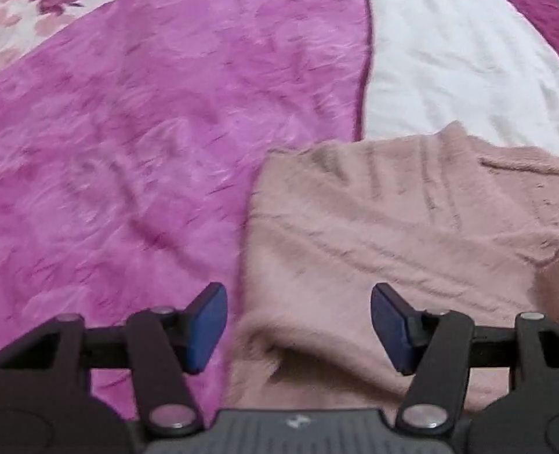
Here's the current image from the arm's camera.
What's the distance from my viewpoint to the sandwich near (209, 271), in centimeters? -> sandwich not found
